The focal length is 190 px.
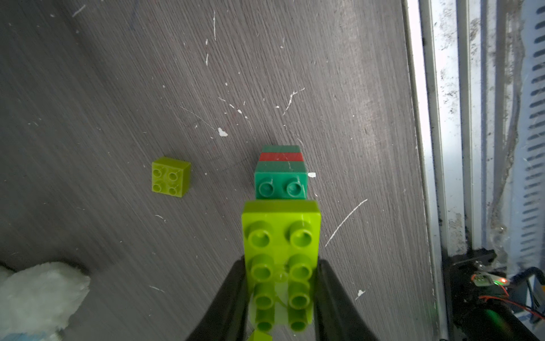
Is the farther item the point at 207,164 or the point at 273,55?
the point at 207,164

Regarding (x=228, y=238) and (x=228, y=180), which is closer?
(x=228, y=180)

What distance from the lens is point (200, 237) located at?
243mm

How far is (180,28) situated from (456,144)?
0.293 meters

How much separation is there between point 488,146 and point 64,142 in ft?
1.487

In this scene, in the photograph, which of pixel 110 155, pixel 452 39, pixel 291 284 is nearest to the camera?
pixel 291 284

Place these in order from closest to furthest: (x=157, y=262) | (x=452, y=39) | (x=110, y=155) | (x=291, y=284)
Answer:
(x=291, y=284) → (x=452, y=39) → (x=110, y=155) → (x=157, y=262)

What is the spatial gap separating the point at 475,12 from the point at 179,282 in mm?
430

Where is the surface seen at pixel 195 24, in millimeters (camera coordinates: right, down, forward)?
(-74, -117, 170)

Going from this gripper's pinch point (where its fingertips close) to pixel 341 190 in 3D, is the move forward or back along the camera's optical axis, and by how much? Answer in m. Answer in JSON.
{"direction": "forward", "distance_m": 0.124}

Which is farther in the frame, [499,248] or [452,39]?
[499,248]

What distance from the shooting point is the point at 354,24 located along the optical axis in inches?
6.65

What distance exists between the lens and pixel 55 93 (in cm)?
19.1

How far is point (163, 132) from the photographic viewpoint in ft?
0.661

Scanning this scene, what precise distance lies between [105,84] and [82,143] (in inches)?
2.78

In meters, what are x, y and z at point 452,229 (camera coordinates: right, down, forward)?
(0.214, 0.075, 0.232)

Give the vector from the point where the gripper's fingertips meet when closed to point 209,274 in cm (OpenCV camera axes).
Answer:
(-9.4, 9.2, 16.7)

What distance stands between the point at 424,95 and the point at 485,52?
0.058 meters

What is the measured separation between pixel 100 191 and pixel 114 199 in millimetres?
18

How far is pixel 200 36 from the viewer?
0.568ft

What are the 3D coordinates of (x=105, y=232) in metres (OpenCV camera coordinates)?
(-0.221, 0.081, 0.243)

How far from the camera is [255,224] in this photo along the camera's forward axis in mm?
72

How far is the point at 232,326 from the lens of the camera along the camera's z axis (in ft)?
0.203

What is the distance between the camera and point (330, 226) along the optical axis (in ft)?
0.770

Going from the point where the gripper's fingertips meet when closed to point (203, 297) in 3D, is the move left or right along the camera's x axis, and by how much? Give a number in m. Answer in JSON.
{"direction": "left", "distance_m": 0.028}

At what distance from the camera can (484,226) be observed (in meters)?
0.230

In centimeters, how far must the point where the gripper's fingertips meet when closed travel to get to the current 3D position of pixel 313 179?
13.2
